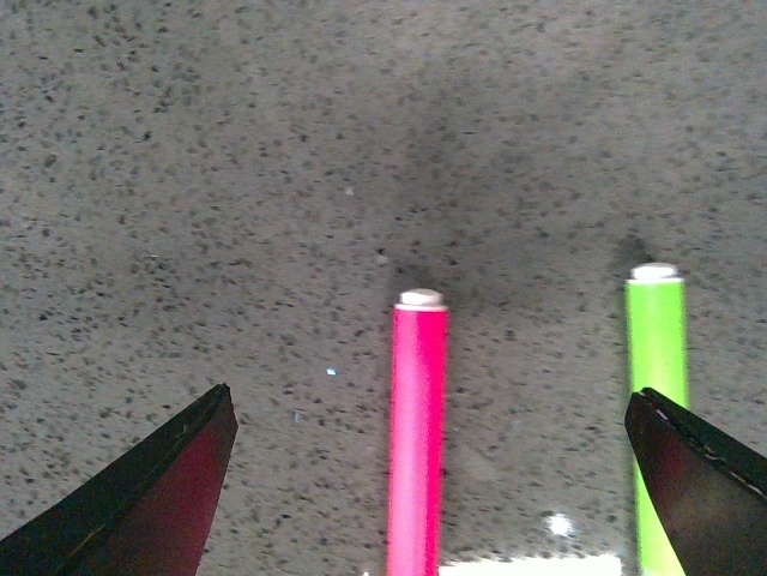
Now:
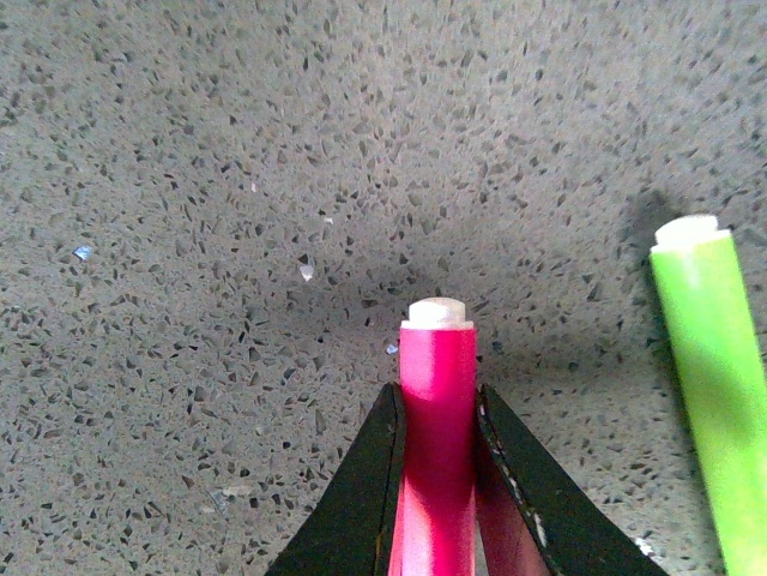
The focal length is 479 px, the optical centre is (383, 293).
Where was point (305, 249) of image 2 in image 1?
[382, 244]
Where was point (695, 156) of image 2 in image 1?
[669, 218]
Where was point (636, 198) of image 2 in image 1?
[624, 242]
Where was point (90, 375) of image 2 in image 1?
[209, 315]
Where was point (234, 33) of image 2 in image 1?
[348, 68]
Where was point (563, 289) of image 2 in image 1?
[562, 300]
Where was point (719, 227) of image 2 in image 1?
[675, 272]
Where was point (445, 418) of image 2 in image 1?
moved
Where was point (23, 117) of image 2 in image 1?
[173, 108]
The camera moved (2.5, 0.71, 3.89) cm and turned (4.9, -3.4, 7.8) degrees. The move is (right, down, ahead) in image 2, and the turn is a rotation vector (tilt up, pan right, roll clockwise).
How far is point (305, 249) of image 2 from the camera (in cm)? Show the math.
Same point in image 1: (382, 244)
Lens distortion: small
Without the rotation = (382, 244) rotated by (-4.9, 3.4, -7.8) degrees = (406, 284)
Shift in x = 406 - 305 = 101 px
Pixels from centre = 406 - 383 = 23 px
Depth = (focal length * move right - pixels from centre * move ahead) / shift = (479 * 2.5 - 23 * 3.89) / 101 = (1197.5 - 89.47) / 101 = 1108.03 / 101 = 11.0 cm
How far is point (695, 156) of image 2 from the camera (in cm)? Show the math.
Same point in image 1: (669, 218)
Lens distortion: small
Without the rotation = (669, 218) rotated by (-4.9, 3.4, -7.8) degrees = (694, 217)
Shift in y = 217 - 156 = 61 px
Pixels from centre = 217 - 293 = -76 px
Depth = (focal length * move down - pixels from centre * move ahead) / shift = (479 * 0.71 - (-76) * 3.89) / 61 = (340.09 - (-295.64)) / 61 = 635.73 / 61 = 10.4 cm
